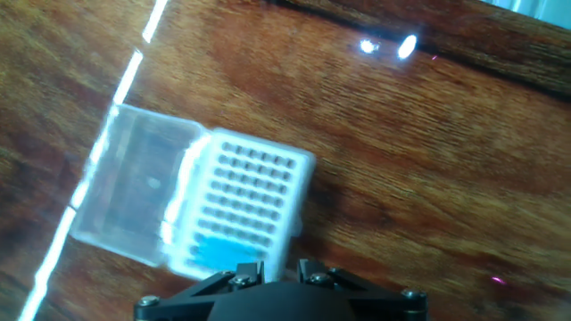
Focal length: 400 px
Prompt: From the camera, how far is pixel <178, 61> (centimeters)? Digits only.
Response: 38.1

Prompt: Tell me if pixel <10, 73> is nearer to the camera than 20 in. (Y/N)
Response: Y

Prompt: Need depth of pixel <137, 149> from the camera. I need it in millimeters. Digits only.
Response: 377

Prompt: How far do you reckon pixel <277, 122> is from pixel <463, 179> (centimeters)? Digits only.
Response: 17.4

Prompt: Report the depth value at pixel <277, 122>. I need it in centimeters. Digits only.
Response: 37.2

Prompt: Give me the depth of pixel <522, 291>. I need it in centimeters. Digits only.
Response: 35.0

